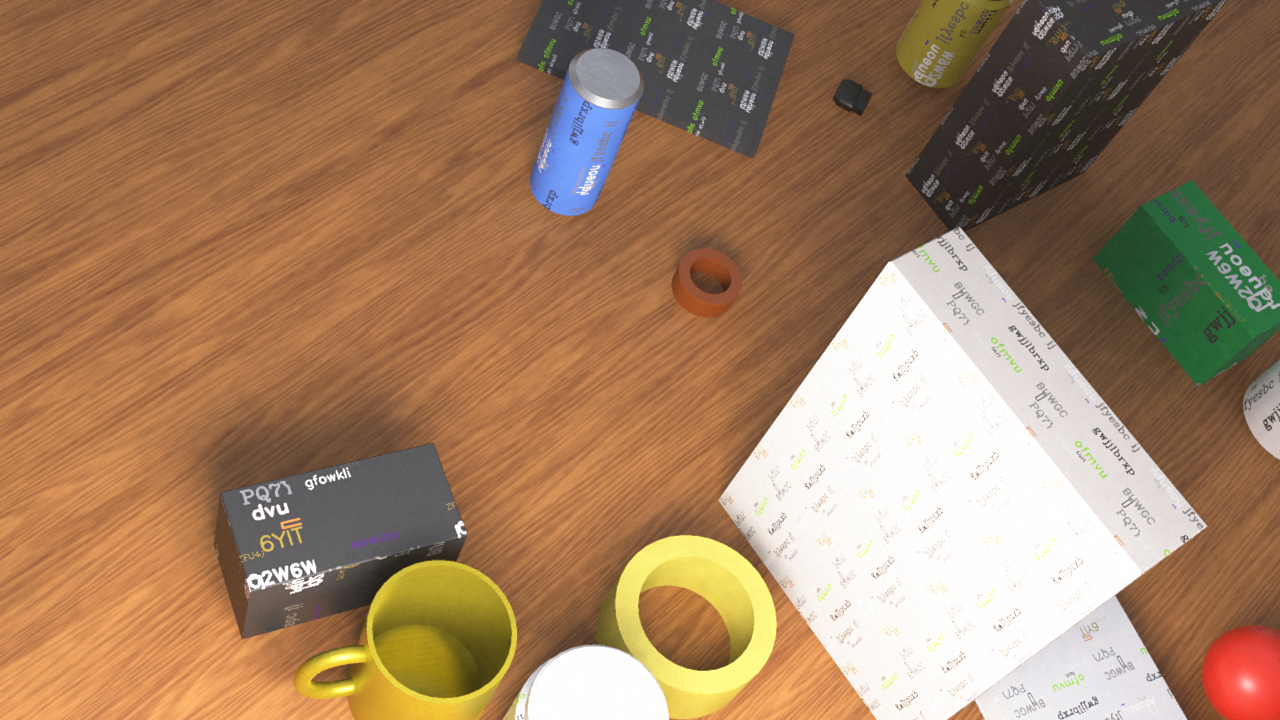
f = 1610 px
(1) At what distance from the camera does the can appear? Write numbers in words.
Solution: one thousand one hundred two millimetres
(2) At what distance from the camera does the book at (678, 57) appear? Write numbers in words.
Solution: one thousand two hundred eighty-eight millimetres
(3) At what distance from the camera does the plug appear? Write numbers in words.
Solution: one thousand three hundred seventeen millimetres
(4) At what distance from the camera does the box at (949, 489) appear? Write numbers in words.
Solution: eight hundred ninety-two millimetres
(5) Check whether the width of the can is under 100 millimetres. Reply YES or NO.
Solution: YES
